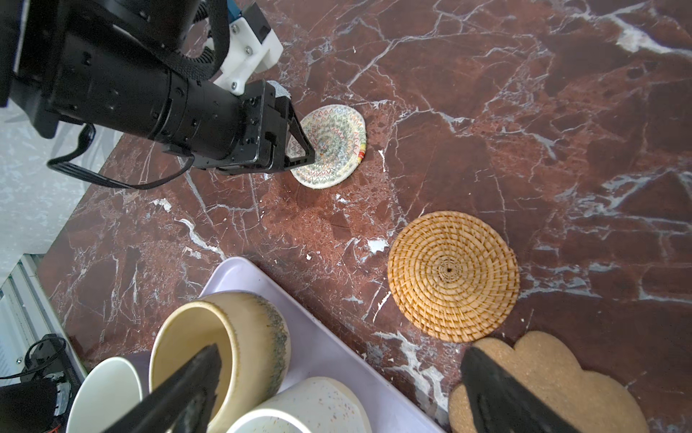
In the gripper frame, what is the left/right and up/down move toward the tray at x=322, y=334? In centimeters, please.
1.2 left and 11.8 down
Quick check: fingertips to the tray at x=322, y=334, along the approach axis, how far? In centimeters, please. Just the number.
10.7
